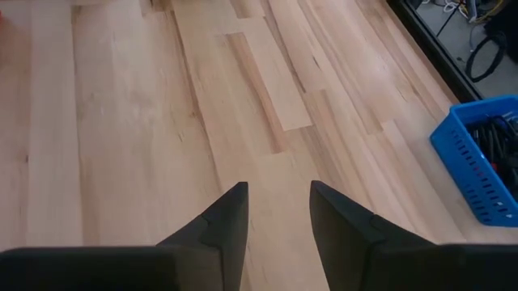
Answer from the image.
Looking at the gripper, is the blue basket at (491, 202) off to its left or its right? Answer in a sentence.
With the gripper as reference, the blue basket at (491, 202) sits to the right.
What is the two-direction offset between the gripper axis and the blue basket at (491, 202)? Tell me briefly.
Go 0.252 meters right and 0.105 meters down.
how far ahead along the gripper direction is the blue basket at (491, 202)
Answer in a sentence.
Depth-wise, along the approach, the blue basket at (491, 202) lies in front of the fingers by 0.155 meters.
